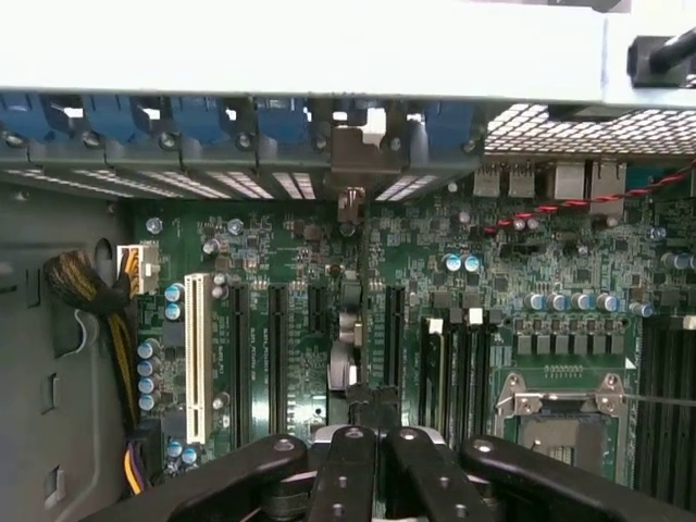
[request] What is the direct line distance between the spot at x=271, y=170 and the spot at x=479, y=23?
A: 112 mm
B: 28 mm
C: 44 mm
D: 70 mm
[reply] D
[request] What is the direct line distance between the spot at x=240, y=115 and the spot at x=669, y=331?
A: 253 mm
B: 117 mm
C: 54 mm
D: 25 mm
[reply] A
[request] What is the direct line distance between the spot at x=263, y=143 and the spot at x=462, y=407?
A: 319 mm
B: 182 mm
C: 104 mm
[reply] B
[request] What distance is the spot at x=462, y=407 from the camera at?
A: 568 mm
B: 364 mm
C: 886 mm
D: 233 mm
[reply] D
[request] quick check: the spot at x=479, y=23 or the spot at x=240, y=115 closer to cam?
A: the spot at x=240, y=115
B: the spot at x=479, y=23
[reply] B
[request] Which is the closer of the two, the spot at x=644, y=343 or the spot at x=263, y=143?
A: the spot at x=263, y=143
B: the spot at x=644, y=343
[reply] A
